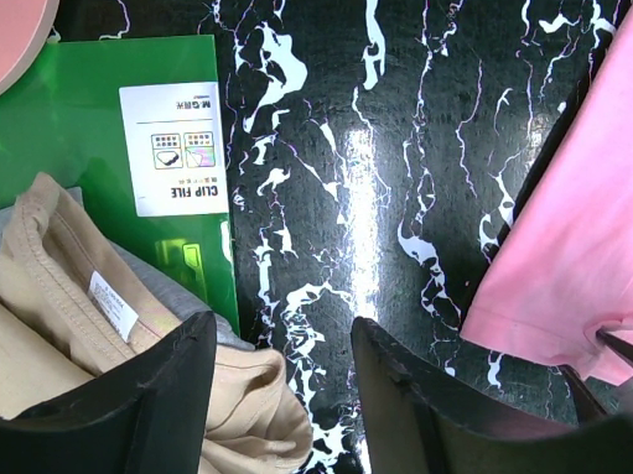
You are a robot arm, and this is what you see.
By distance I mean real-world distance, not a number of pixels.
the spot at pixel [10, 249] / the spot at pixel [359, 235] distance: 193 millimetres
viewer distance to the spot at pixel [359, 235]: 308 millimetres
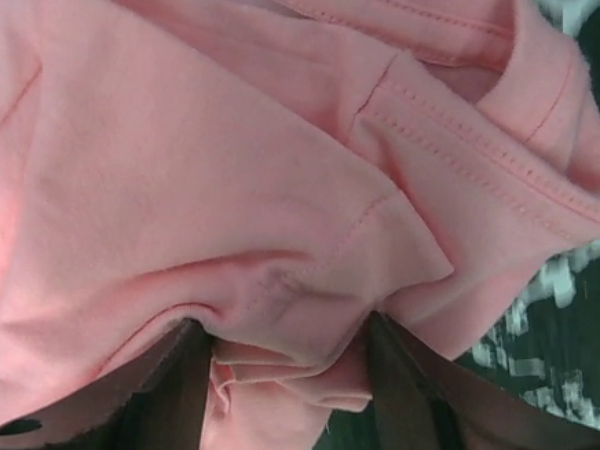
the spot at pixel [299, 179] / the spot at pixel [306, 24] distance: 35 millimetres
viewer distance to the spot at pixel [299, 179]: 128 millimetres
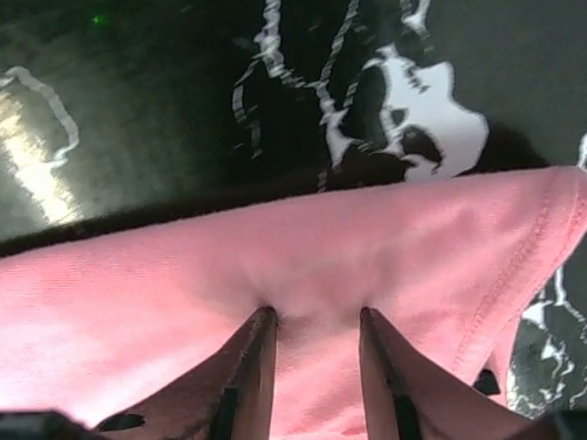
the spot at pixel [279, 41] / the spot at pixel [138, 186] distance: 47 millimetres
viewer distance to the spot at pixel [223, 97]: 123 millimetres
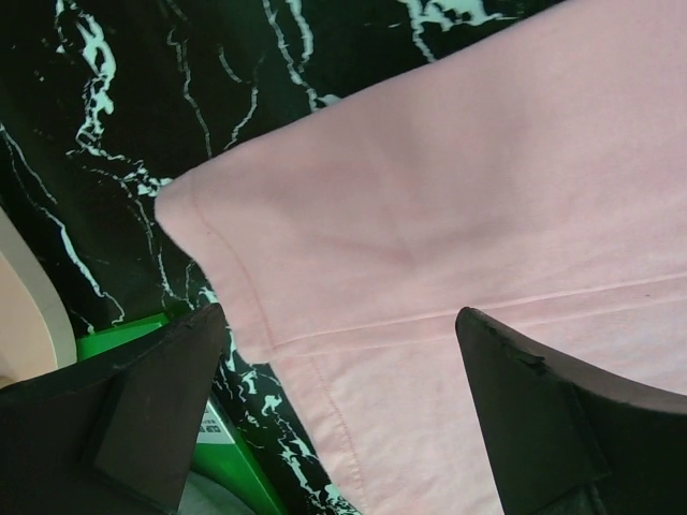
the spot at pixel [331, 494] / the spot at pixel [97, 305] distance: 203 millimetres
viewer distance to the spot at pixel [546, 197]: 159 millimetres
